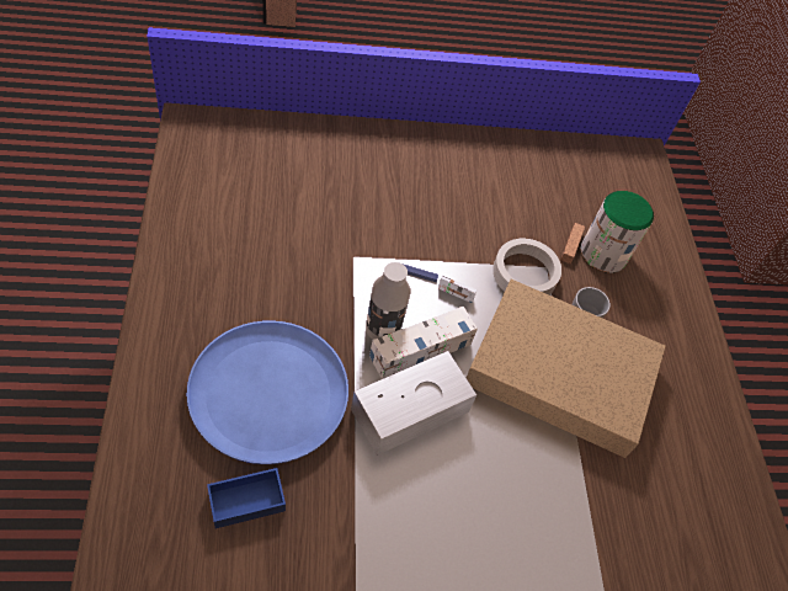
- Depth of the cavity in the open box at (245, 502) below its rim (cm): 2
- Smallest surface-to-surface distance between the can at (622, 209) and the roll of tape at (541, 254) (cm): 5
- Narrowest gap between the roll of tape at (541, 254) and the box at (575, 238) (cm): 2
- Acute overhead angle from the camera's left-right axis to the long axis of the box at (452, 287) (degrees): 24
